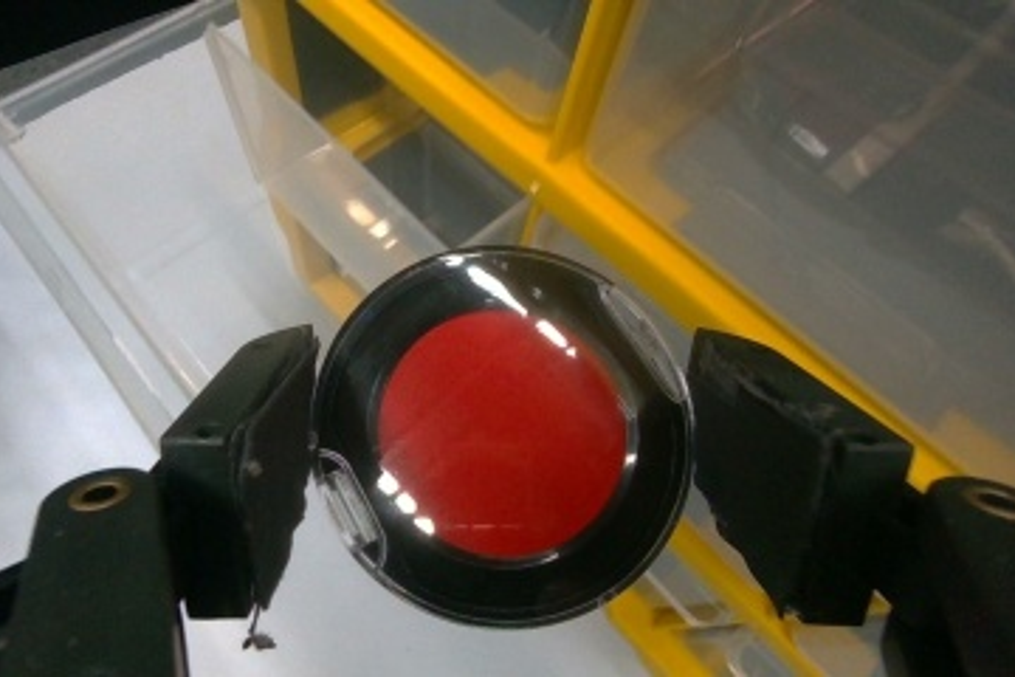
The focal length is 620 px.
width of the round red-centred disc in scene: 33 mm
larger camera distance the round red-centred disc or the yellow organizer: the yellow organizer
